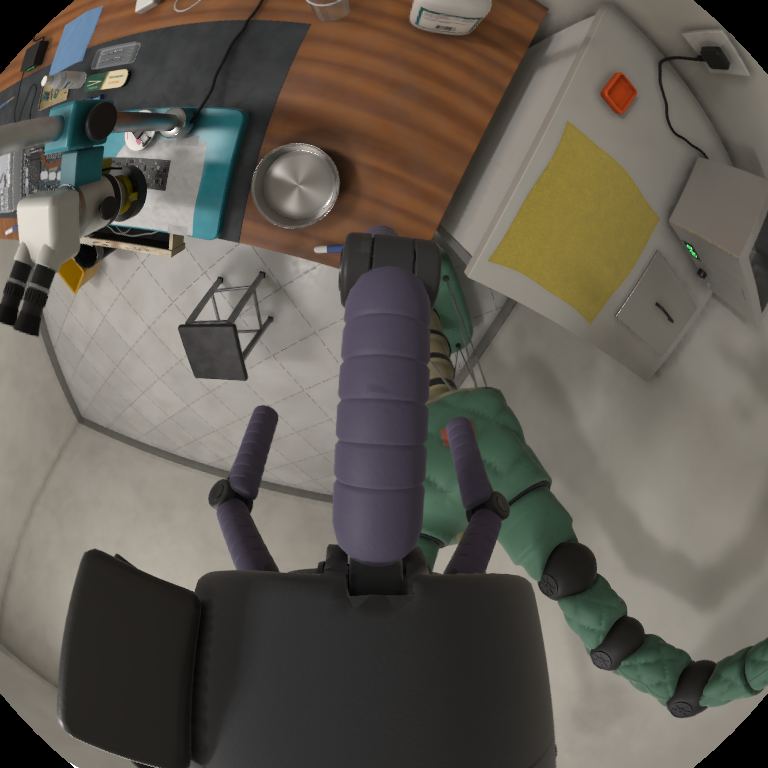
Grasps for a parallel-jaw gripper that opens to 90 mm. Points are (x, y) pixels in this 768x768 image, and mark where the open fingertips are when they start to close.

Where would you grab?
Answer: [[602, 76], [629, 109]]

